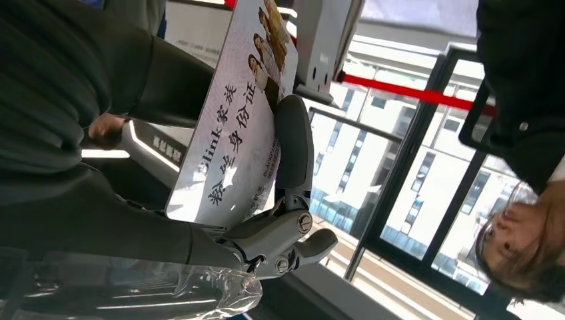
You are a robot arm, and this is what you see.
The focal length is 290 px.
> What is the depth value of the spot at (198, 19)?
Looks like 162.4 in.
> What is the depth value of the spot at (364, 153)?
Looks like 159.8 in.
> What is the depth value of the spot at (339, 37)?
Looks like 52.5 in.
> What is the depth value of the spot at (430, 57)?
Looks like 140.3 in.
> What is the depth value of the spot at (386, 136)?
Looks like 153.2 in.
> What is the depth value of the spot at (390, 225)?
Looks like 146.4 in.
